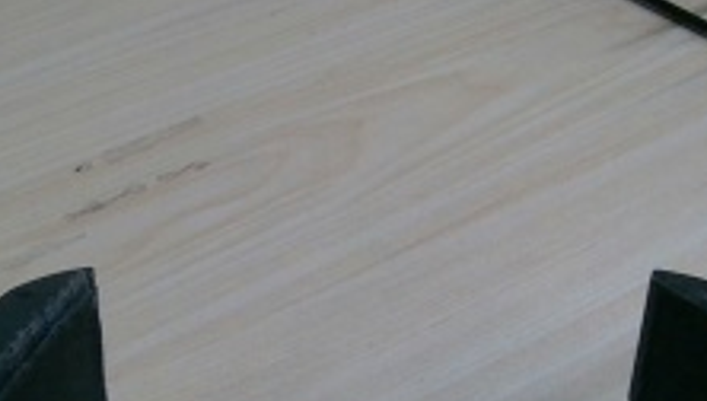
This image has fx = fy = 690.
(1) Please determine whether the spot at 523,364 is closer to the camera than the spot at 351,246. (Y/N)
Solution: Y.
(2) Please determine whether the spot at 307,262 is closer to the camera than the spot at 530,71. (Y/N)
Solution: Y.
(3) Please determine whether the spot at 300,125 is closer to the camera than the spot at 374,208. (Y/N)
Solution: N.
